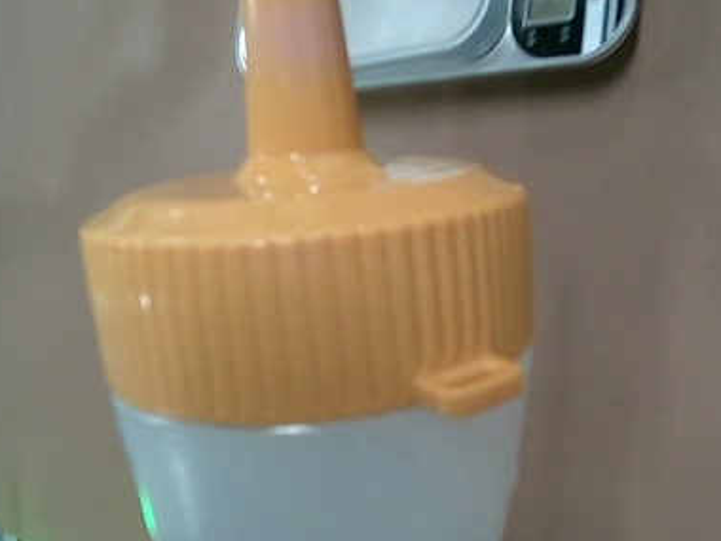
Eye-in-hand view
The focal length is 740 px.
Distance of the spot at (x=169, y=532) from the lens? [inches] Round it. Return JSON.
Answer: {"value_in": 4}
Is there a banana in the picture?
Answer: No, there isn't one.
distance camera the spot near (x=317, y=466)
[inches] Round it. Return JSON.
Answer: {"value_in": 3}
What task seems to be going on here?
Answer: The camera seems to be moving in close to a bottle with an orange nozzle top, perhaps to pick it up.
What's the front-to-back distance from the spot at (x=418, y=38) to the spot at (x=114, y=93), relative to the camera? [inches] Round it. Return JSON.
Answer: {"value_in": 8}
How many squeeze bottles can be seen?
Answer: There is one squeeze bottle.
